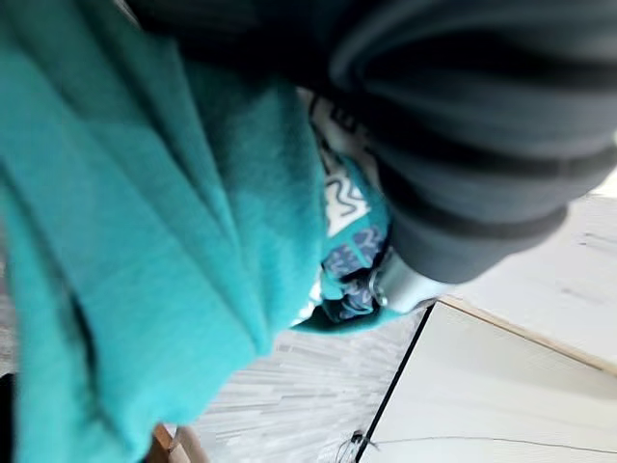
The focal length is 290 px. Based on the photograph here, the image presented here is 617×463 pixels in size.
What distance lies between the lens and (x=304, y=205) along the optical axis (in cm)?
8.3

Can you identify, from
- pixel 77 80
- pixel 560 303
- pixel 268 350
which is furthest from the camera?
pixel 560 303

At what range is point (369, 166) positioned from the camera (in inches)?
3.57

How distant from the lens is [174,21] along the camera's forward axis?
7.1 centimetres

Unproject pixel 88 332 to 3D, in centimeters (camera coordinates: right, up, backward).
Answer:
(-5.3, -2.1, -6.8)

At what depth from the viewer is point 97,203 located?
2.55 inches

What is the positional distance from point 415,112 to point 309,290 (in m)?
0.058

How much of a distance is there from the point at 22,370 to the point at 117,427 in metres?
0.028

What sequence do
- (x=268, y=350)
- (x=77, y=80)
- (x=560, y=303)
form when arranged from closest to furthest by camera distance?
(x=77, y=80), (x=268, y=350), (x=560, y=303)

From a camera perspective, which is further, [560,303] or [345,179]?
[560,303]

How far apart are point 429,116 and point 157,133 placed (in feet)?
0.203

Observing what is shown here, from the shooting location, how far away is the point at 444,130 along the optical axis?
0.064 metres

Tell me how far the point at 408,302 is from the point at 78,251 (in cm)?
10.1

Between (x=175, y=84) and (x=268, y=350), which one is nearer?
(x=175, y=84)

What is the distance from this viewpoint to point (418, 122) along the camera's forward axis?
0.067m

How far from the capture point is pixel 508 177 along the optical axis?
0.206 ft

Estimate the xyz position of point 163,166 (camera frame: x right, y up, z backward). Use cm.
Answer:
(-3.6, 1.7, -6.9)

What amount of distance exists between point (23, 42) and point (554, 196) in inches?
4.58

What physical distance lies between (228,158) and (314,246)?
1.34 inches

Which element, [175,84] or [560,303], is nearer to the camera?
[175,84]

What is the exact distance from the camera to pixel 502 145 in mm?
61

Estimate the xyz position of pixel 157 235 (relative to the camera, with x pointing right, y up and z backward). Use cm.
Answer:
(-3.7, 0.1, -6.9)

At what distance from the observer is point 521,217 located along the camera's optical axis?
0.073 m
